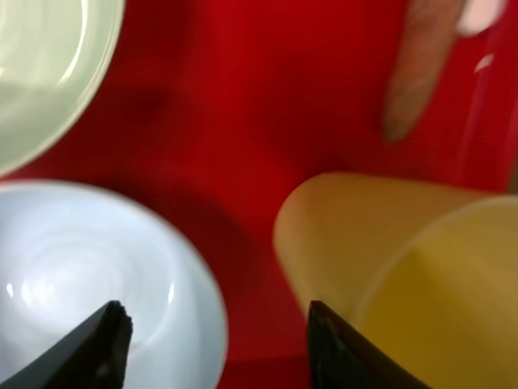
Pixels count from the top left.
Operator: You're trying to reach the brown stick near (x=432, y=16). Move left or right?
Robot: Right
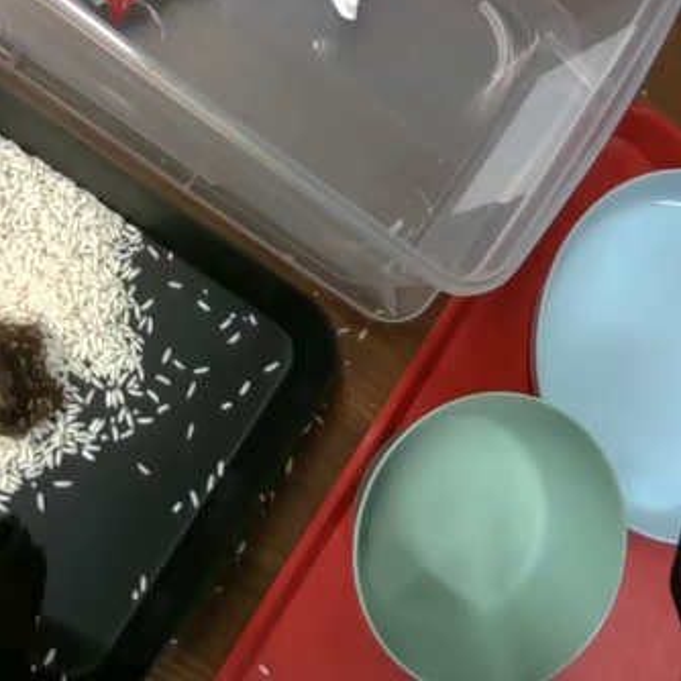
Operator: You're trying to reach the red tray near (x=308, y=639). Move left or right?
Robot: Left
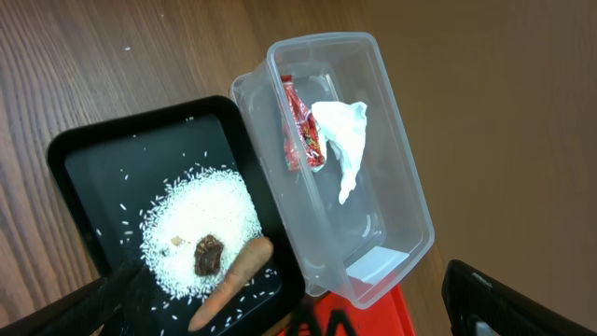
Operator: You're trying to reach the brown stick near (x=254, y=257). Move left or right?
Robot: Left
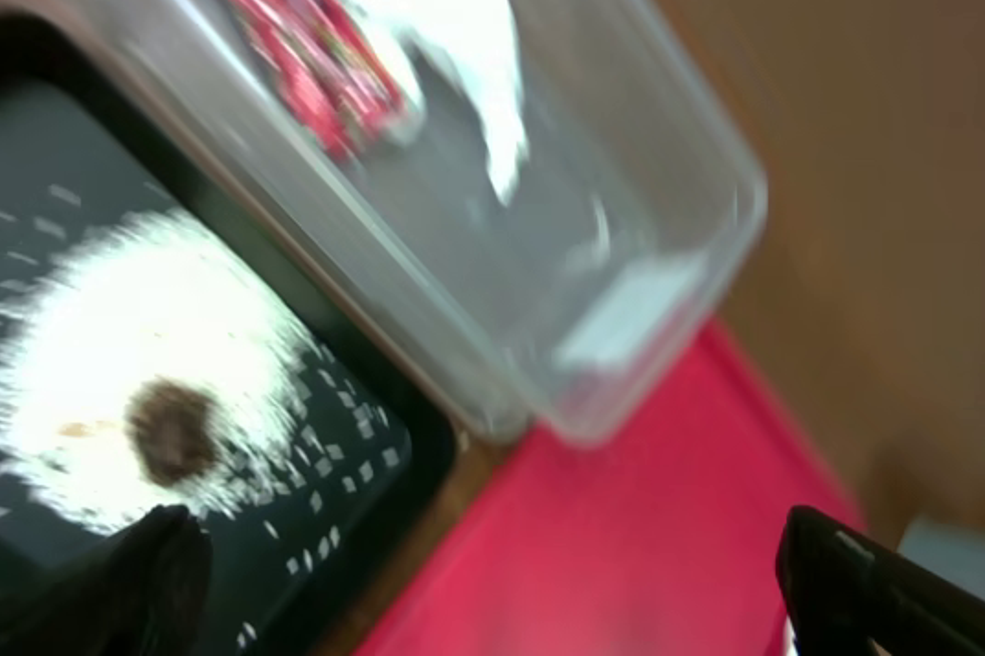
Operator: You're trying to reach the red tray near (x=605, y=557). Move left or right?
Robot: Right
